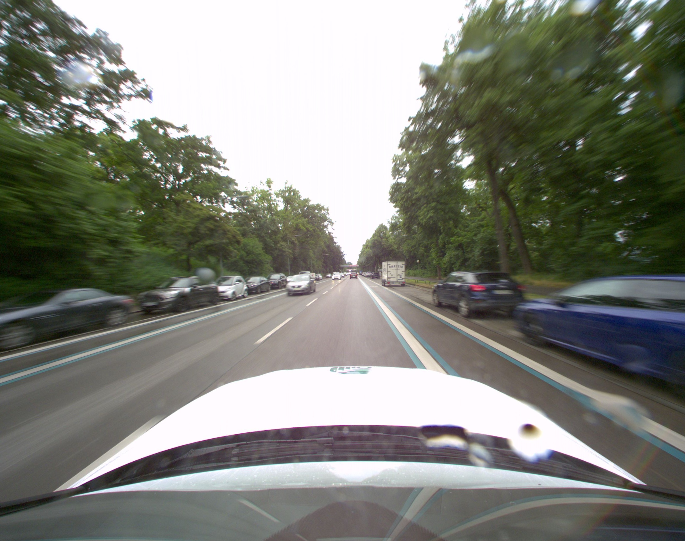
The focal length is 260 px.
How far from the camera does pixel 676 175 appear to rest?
902 centimetres

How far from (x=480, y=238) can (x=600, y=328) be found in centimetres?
2263

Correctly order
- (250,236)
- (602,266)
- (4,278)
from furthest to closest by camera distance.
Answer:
(250,236) > (602,266) > (4,278)

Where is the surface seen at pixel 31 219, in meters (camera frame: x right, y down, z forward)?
(-10.78, -1.66, 8.76)

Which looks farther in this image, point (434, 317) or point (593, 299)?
point (434, 317)

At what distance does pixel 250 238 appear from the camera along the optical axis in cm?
3092

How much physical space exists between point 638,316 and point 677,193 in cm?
1009

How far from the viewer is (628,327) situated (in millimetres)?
3391

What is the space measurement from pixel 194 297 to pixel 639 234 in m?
20.1

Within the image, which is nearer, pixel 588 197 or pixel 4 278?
pixel 4 278

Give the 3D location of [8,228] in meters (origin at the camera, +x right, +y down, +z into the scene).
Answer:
(-11.54, -1.35, 8.72)

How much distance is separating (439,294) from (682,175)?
8947mm

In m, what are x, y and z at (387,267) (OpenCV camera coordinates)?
(4.00, -0.11, 25.41)

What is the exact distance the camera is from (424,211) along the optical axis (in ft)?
65.2

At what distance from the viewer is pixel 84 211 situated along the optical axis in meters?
10.9

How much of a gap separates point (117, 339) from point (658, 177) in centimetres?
1814

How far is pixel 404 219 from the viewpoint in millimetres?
22362

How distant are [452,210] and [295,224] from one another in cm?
3390

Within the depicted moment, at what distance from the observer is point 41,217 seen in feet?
34.5

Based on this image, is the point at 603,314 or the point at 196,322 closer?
the point at 603,314

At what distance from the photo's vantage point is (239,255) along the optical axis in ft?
92.9

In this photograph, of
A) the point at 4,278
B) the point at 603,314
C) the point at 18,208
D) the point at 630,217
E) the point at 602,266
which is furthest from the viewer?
the point at 602,266

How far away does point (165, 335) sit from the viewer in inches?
254
